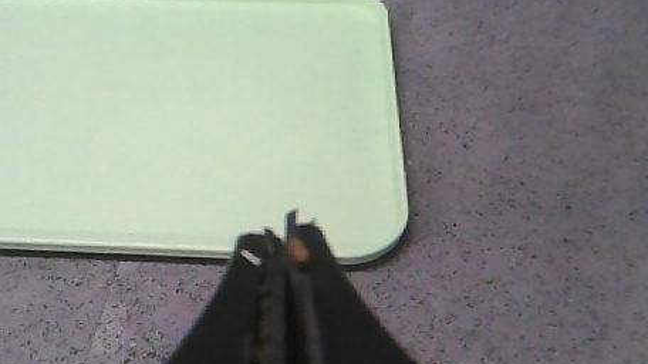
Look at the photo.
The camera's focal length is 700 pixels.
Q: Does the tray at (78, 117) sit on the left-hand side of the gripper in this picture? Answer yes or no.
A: yes
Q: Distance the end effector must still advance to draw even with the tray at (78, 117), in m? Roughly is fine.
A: approximately 0.31 m
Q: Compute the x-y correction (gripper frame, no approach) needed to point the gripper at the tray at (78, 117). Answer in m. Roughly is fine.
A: left by 0.13 m, down by 0.10 m
